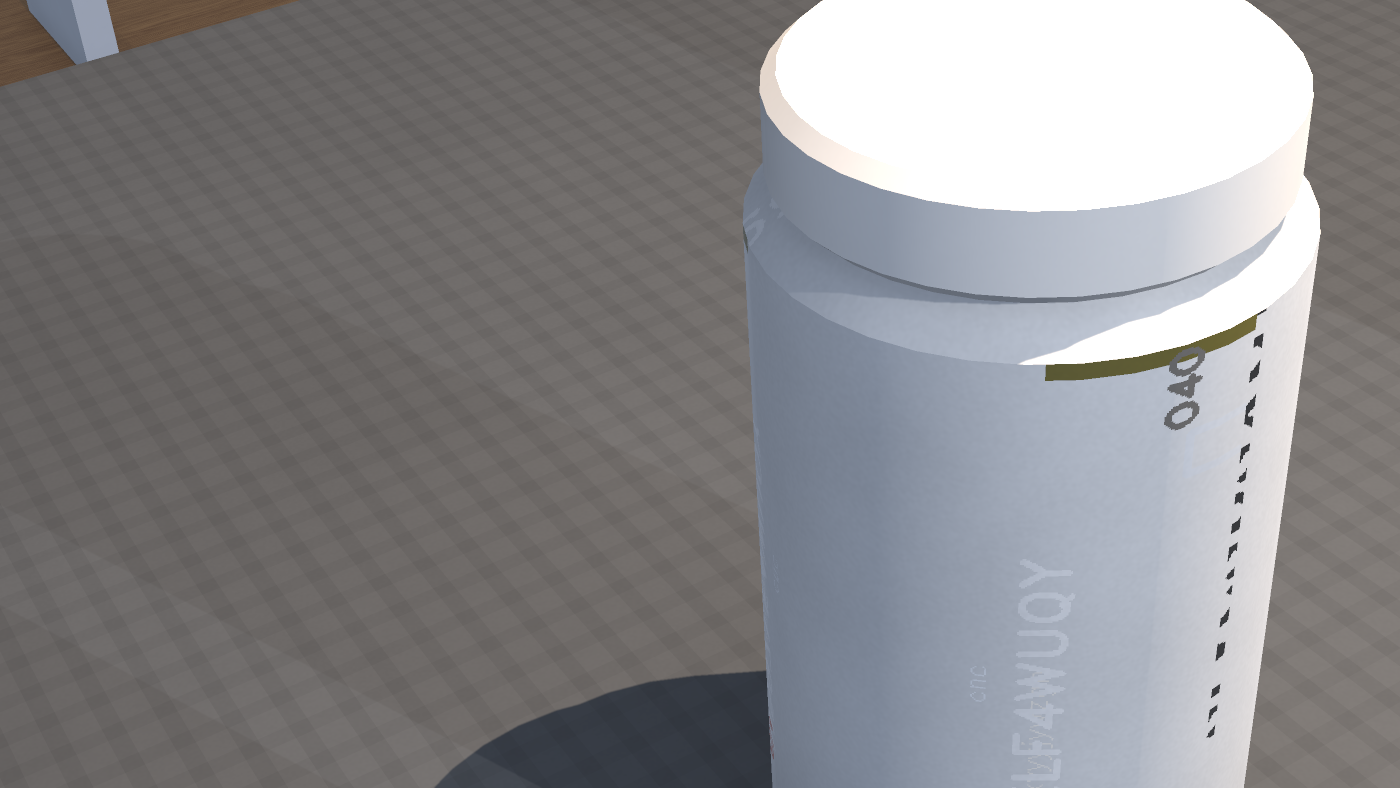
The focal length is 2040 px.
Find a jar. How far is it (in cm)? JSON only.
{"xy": [1024, 386], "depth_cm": 22.8}
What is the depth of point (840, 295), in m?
0.236
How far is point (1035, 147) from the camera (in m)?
0.225
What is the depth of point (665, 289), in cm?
44.7
